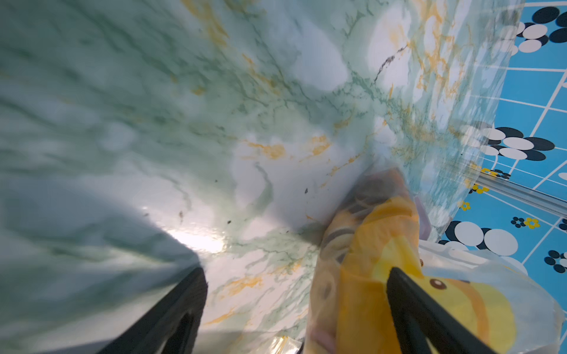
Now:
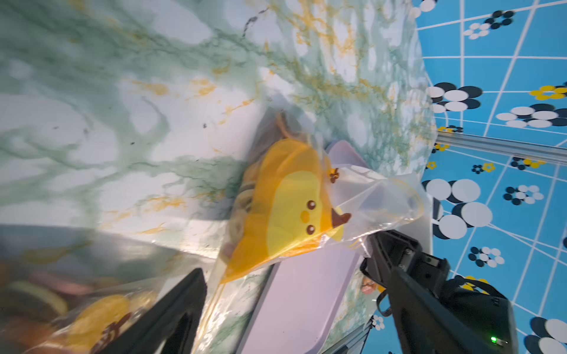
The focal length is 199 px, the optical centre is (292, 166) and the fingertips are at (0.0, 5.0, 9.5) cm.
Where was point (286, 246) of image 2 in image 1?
out of view
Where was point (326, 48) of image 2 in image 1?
[436, 92]
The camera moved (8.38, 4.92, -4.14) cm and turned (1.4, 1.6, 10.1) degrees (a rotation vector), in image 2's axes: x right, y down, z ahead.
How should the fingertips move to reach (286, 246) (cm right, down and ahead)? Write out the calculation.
Same point in image 1: out of view, so can't triangulate
Depth by eye ≈ 15.5 cm
Right of the camera ≈ -0.4 cm
Down from the camera ≈ 5.9 cm
Offset = (right, down, depth) - fingertips = (-0.4, 5.9, 15.5) - (0.0, 5.0, 9.5) = (-0.4, 0.9, 6.0) cm
Would closing now pinch that exact spot? no
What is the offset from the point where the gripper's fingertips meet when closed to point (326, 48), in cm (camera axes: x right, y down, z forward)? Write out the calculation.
Same point in image 1: (436, 92)
Lens distortion: small
Without the rotation = (436, 92) rotated by (-1.4, -1.6, -10.1) degrees = (412, 76)
Shift in x = 412 - 326 = 86 px
Pixels from centre = 412 - 292 = 120 px
Depth = (focal length · move right - pixels from centre · move ahead) / shift = (199 · 8.38 - 120 · (-4.14)) / 86 = (1667.62 - (-496.8)) / 86 = 2164.42 / 86 = 25.2 cm
Right of the camera ≈ 4.2 cm
Down from the camera ≈ -14.0 cm
Offset = (right, down, depth) - fingertips = (4.2, -14.0, 25.2) - (0.0, 5.0, 9.5) = (4.2, -19.0, 15.7) cm
Would closing now pinch that exact spot? no
